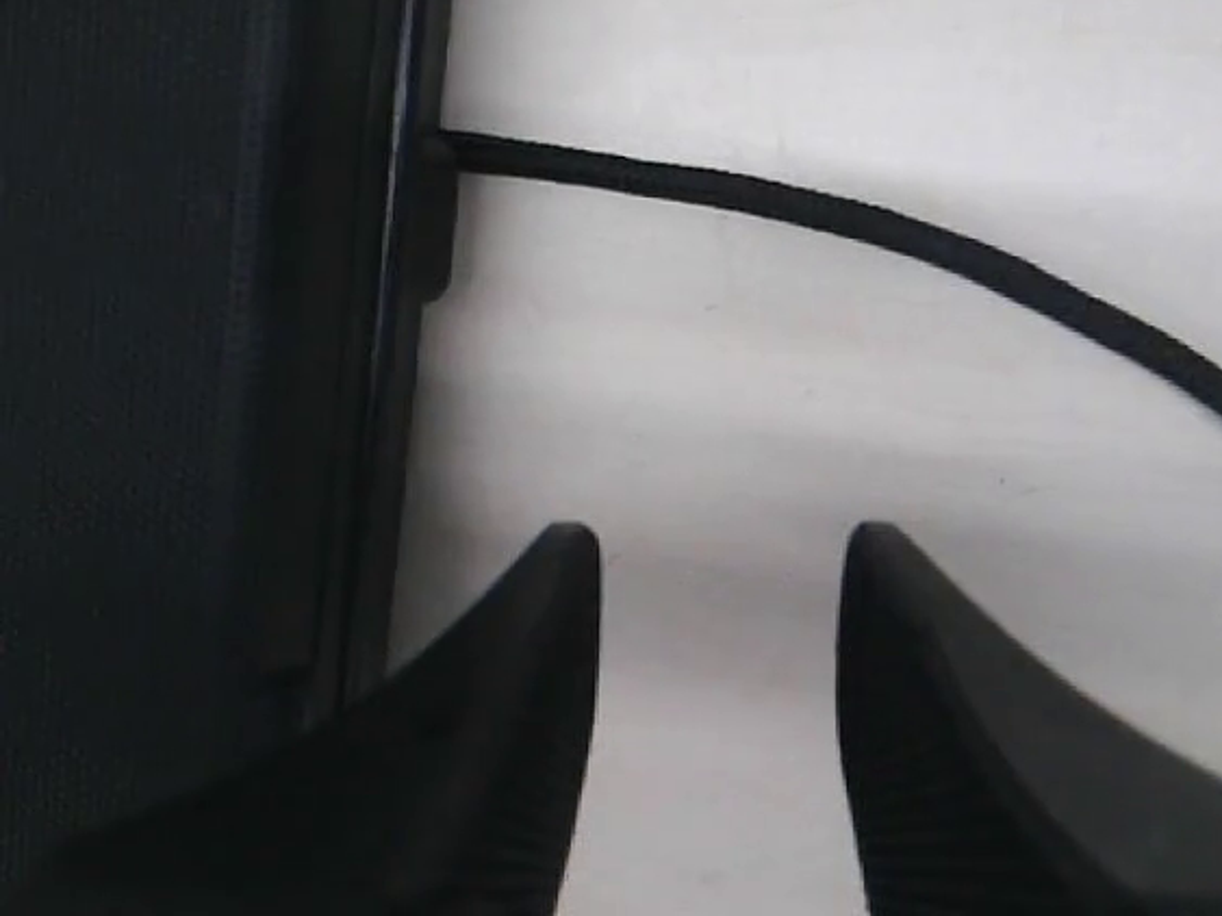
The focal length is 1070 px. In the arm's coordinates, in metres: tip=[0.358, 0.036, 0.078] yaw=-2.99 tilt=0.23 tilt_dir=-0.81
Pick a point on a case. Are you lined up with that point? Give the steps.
Case: at (198, 307)
Where the gripper would land: (752, 460)
Offset right in the image ≈ -0.076 m
Offset up in the image ≈ 0.033 m
Image right, in the arm's axes = (cos(yaw), sin(yaw)) = (cos(-2.99), sin(-2.99)) = (-0.989, -0.151)
Image up, in the arm's axes = (-sin(yaw), cos(yaw)) = (0.151, -0.989)
Move = offset right · image right + offset up · image up = -0.076 · (-0.989, -0.151) + 0.033 · (0.151, -0.989) = (0.080, -0.021) m
New position = tip + move = (0.358, 0.036) + (0.080, -0.021) = (0.438, 0.015) m
Length of the move = √(0.080² + (-0.021)²) = 0.083 m
Lined up (within 0.02 m)? 0.083 ≥ 0.02, so no
